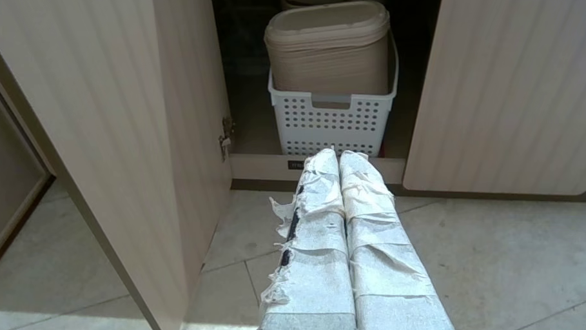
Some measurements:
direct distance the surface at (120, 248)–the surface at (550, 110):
77.4 cm.
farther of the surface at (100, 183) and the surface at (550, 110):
The surface at (550, 110).
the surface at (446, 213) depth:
95.5 cm.
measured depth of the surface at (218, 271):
86.5 cm.
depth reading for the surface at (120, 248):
51.9 cm.
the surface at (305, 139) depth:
93.1 cm.
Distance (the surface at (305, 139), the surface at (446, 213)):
36.9 cm.
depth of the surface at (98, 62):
46.3 cm.
